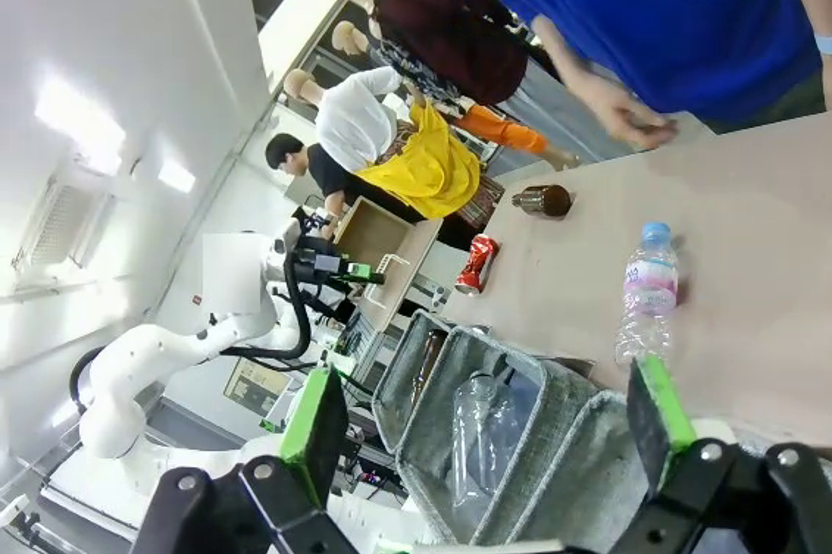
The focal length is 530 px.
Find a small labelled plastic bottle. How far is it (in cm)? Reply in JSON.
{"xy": [651, 278], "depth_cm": 49.7}
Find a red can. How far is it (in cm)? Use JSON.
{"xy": [485, 249], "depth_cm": 107.0}
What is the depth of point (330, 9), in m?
5.380
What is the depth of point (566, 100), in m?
2.243
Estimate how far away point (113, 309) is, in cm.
378.6
